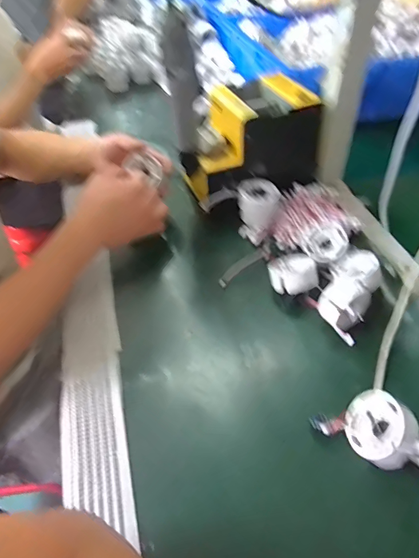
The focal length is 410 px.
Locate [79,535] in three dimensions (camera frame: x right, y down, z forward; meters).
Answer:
(-0.076, 0.151, 0.241)

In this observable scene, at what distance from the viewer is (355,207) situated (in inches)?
23.82

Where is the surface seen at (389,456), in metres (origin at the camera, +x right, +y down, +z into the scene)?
(0.147, 0.145, 0.333)

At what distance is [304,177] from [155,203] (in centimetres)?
23.3

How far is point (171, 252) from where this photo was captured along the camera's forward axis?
585 mm

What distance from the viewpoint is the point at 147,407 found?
505mm

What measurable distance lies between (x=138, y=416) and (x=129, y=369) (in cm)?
6.4

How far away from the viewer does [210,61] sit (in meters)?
1.040

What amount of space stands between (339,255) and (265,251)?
0.094m

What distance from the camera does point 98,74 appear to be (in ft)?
3.453

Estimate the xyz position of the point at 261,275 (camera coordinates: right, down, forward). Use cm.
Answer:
(6.9, -0.4, 53.8)

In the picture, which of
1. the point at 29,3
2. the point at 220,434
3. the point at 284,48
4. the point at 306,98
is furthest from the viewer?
the point at 29,3

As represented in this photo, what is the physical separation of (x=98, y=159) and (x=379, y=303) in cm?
46.9

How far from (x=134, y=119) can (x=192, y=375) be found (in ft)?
2.398

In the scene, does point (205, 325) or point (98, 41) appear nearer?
point (205, 325)

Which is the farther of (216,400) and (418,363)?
(216,400)

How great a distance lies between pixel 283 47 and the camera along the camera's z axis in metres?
0.995

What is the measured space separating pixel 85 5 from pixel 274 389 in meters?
1.351

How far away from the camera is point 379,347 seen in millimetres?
434

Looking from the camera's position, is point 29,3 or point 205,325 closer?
point 205,325

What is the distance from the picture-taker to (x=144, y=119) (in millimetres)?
998

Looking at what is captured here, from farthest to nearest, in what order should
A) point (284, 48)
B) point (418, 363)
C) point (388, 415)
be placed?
point (284, 48) > point (418, 363) > point (388, 415)

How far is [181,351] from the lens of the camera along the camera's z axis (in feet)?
1.747
